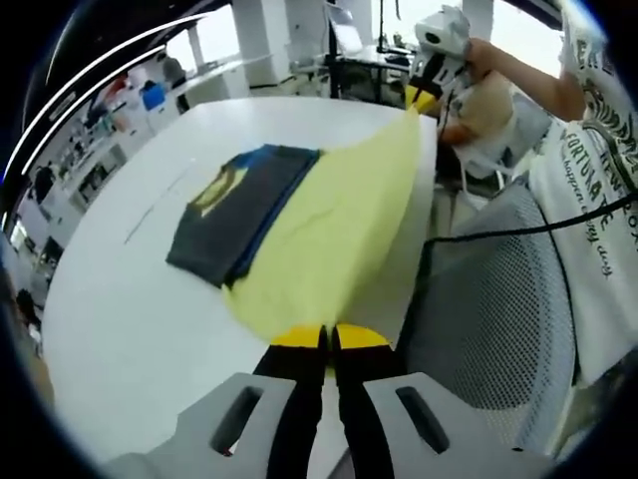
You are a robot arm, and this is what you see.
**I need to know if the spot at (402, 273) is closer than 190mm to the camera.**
No

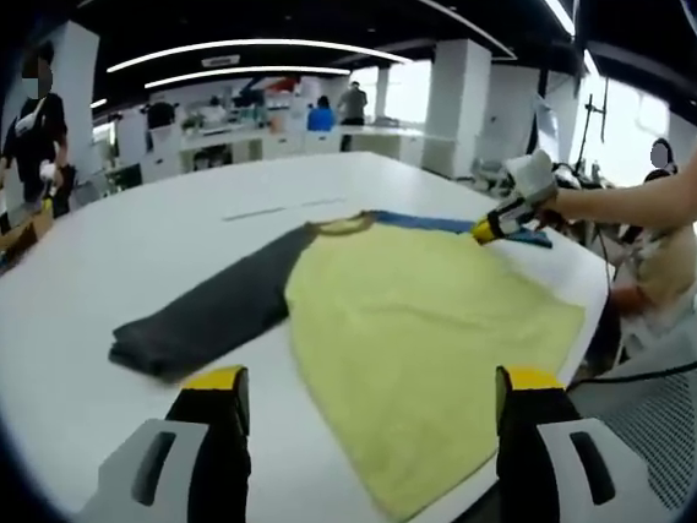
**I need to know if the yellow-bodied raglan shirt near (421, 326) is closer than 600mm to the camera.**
Yes

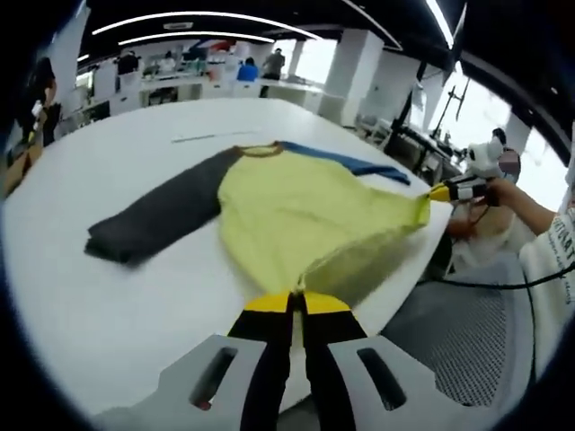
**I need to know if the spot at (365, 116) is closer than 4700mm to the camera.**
Yes

